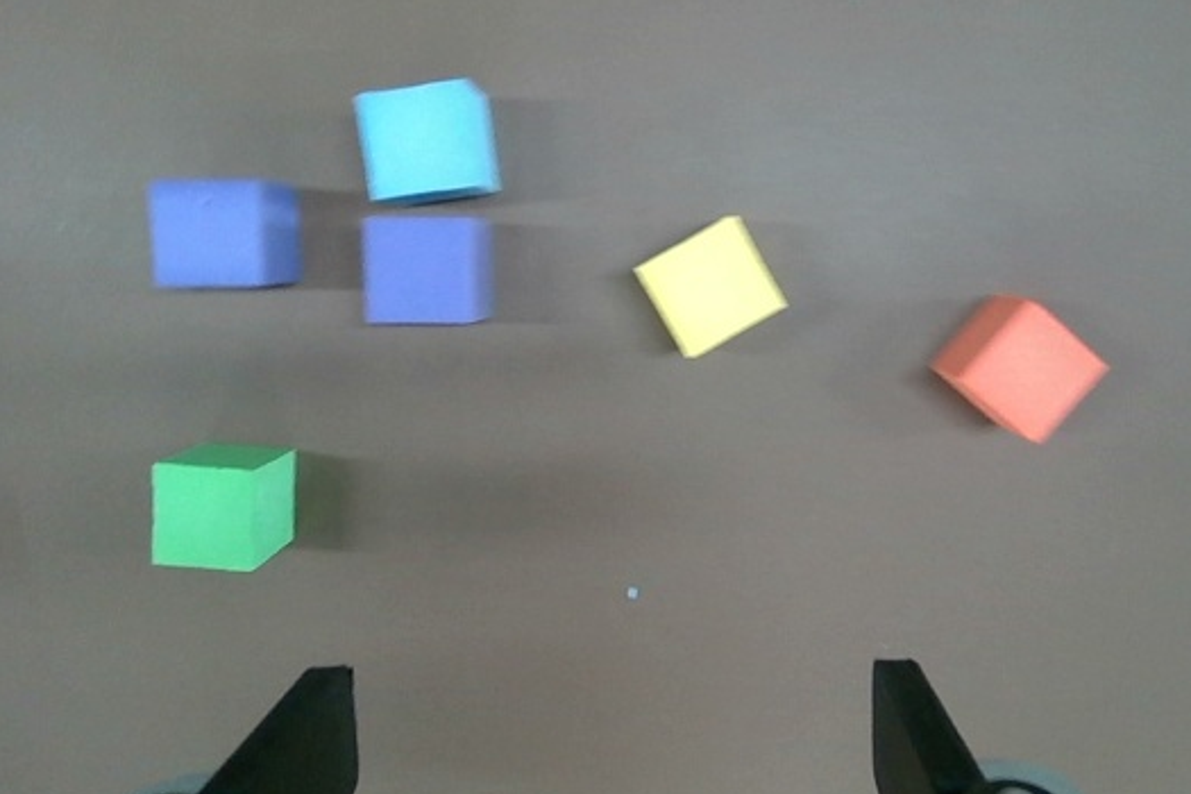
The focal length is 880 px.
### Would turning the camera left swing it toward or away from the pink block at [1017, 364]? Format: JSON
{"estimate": "away from"}

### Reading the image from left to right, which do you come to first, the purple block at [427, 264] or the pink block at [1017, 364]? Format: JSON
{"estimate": "the purple block"}

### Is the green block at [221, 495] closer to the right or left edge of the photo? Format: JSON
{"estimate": "left"}

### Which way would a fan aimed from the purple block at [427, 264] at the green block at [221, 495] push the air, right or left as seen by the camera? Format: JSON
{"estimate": "left"}

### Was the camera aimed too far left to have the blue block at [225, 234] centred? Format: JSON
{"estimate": "no"}

